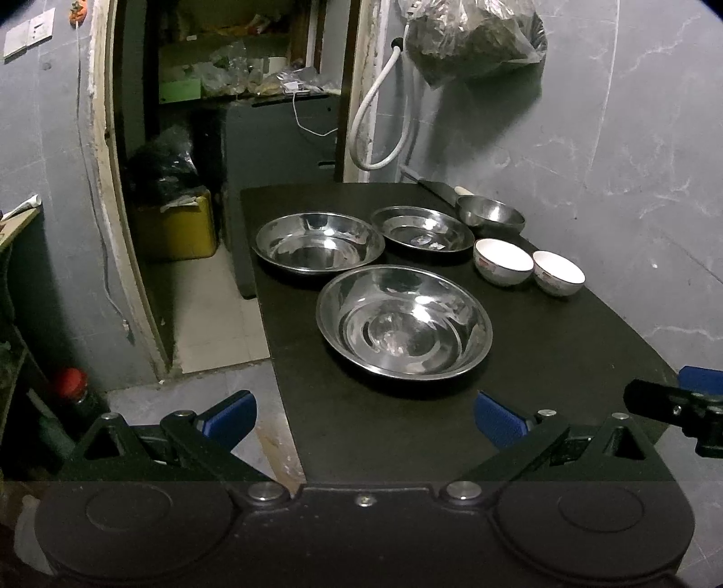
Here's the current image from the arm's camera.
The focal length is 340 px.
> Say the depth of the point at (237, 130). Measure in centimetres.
Looks like 104.4 centimetres.
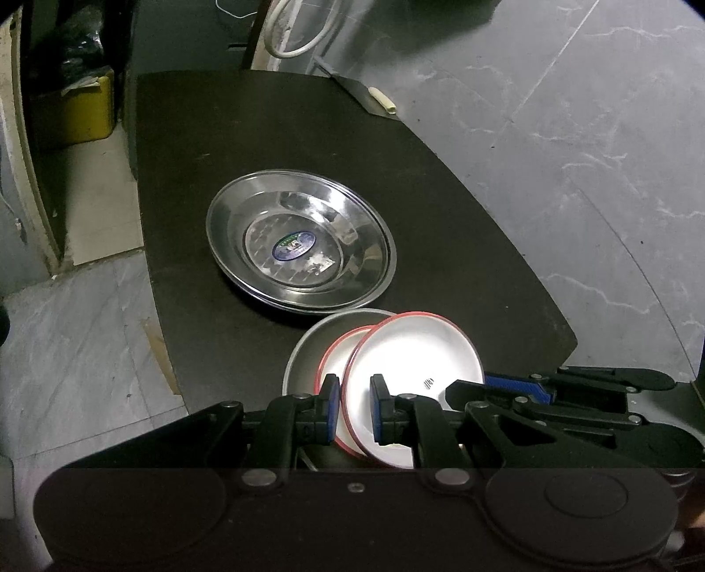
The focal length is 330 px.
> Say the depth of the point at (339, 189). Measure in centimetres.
Looks like 32.2 centimetres.
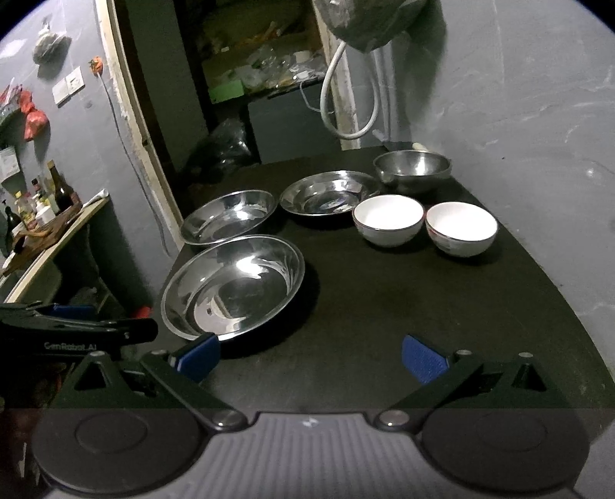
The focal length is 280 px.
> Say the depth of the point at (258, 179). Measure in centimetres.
Looks like 60.6 centimetres.
